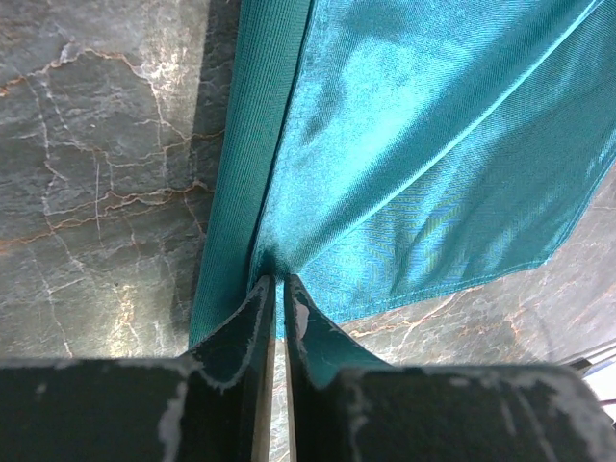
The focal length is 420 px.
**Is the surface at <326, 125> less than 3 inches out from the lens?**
no

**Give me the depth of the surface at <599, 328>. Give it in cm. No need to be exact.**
It's about 51 centimetres away.

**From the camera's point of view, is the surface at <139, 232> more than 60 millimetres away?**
yes

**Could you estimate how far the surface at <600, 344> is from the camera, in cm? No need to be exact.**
Depth: 57 centimetres.

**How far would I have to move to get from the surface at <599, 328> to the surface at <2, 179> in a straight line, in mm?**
I'd say 608 millimetres.

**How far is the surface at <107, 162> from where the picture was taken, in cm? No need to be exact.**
About 10 centimetres.

